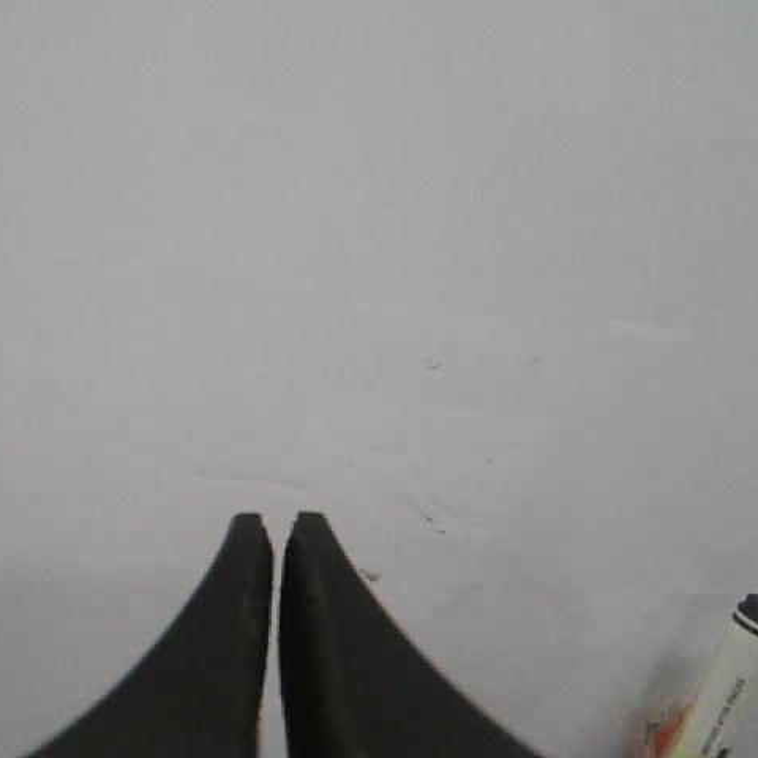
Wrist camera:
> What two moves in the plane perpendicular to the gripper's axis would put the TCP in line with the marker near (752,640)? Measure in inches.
right: 5.8 in; down: 3.8 in
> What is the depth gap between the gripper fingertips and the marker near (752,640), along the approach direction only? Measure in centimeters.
9.5 cm
